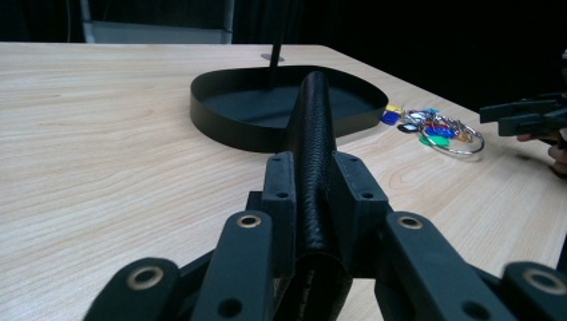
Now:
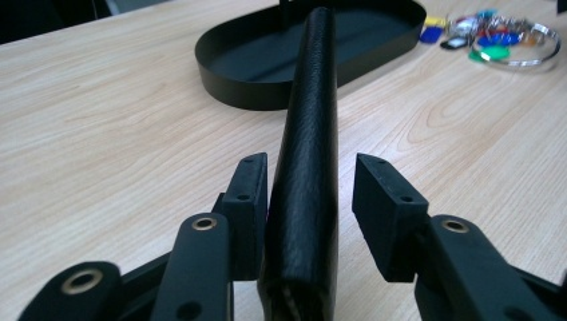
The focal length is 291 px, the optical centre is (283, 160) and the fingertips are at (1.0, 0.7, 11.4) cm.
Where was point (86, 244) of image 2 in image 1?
[43, 248]
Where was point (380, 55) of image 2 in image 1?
[351, 124]
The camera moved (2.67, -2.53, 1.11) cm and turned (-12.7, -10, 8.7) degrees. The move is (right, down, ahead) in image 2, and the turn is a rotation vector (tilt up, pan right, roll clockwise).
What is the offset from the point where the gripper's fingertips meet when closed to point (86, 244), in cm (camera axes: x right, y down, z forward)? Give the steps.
Match in image 1: (43, 248)
Lens distortion: small
With the camera's turn undone = (43, 248) rotated by (12.7, 10, -8.7) degrees = (135, 201)
Shift in x = 135 − 86 = 49 px
Pixels from centre = 135 − 283 = -148 px
Depth = (focal length × move right − pixels from centre × move ahead) / shift = (291 × 2.67 − (-148) × 1.11) / 49 = (776.97 − (-164.28)) / 49 = 941.25 / 49 = 19.2 cm
Right of the camera ≈ -13.2 cm
Down from the camera ≈ 5.6 cm
Offset = (right, down, depth) − fingertips = (-13.2, 5.6, 19.2) − (1.0, 0.7, 11.4) = (-14.2, 4.9, 7.8) cm
Would the fingertips close on that exact spot? no
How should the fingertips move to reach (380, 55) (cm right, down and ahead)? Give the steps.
Match in image 1: (351, 124)
Lens distortion: small
With the camera's turn undone = (351, 124) rotated by (12.7, 10, -8.7) degrees = (401, 36)
Shift in x = 401 − 380 = 21 px
Pixels from centre = 401 − 283 = 118 px
Depth = (focal length × move right − pixels from centre × move ahead) / shift = (291 × 2.67 − 118 × 1.11) / 21 = (776.97 − 130.98) / 21 = 645.99 / 21 = 30.8 cm
Right of the camera = (x − centre x) × depth / focal length = (380 − 283) × 30.8 / 291 = 10.3 cm
Down from the camera = (y − centre y) × depth / focal length = (55 − 160) × 30.8 / 291 = -11.1 cm
Offset = (right, down, depth) − fingertips = (10.3, -11.1, 30.8) − (1.0, 0.7, 11.4) = (9.3, -11.8, 19.4) cm
Would the fingertips close on that exact spot? no
